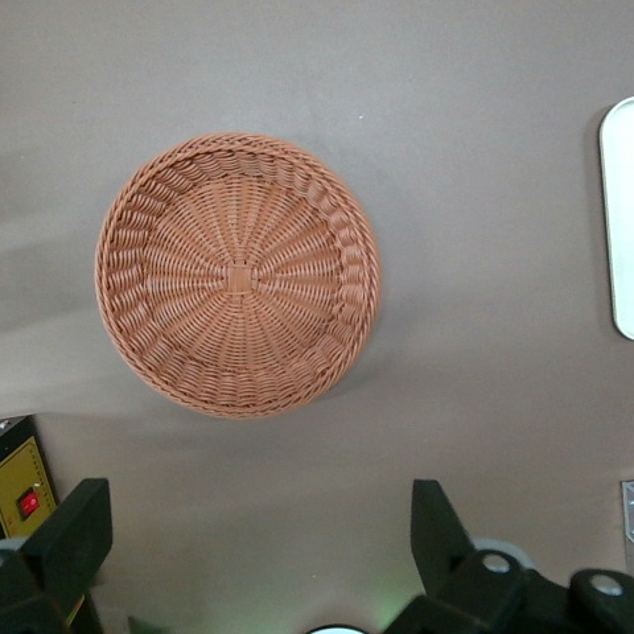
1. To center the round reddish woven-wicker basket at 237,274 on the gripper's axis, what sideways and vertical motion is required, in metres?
0.058 metres left, 0.040 metres up
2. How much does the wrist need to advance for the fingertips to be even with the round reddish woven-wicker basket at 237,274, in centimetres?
41.1 centimetres
